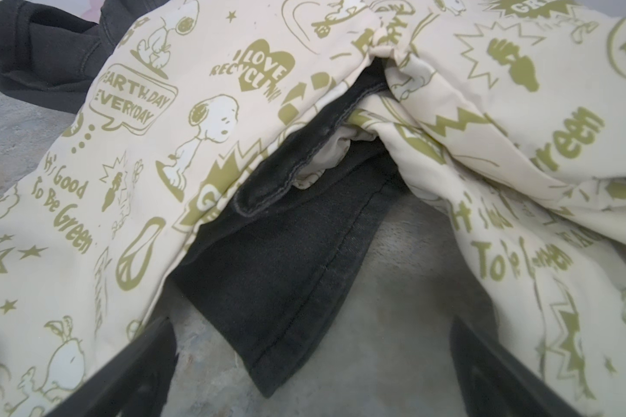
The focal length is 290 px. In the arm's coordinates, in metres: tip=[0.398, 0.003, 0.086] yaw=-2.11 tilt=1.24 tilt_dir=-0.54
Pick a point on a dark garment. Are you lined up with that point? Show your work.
Dark garment: at (40, 52)
Spot straight below the gripper: (312, 382)
Offset right in the image ≈ -0.219 m
Offset up in the image ≈ 0.203 m
Image right, in the arm's axes = (cos(yaw), sin(yaw)) = (cos(-2.11), sin(-2.11)) = (-0.513, -0.858)
Image up, in the arm's axes = (-sin(yaw), cos(yaw)) = (0.858, -0.513)
Move = offset right × image right + offset up × image up = -0.219 × (-0.513, -0.858) + 0.203 × (0.858, -0.513) = (0.287, 0.084) m
New position = tip + move = (0.398, 0.003) + (0.287, 0.084) = (0.685, 0.087) m
Length of the move = √(0.287² + 0.084²) = 0.299 m
Lined up (within 0.02 m)? 0.299 ≥ 0.02, so no
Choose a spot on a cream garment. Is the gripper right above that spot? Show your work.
Cream garment: at (562, 122)
Spot straight below the gripper: (312, 382)
Offset right in the image ≈ 0.109 m
Offset up in the image ≈ 0.067 m
Image right, in the arm's axes = (cos(yaw), sin(yaw)) = (cos(-2.11), sin(-2.11)) = (-0.513, -0.858)
Image up, in the arm's axes = (-sin(yaw), cos(yaw)) = (0.858, -0.513)
Move = offset right × image right + offset up × image up = 0.109 × (-0.513, -0.858) + 0.067 × (0.858, -0.513) = (0.002, -0.128) m
New position = tip + move = (0.398, 0.003) + (0.002, -0.128) = (0.400, -0.125) m
Length of the move = √(0.002² + (-0.128)²) = 0.128 m
Lined up (within 0.02 m)? 0.128 ≥ 0.02, so no
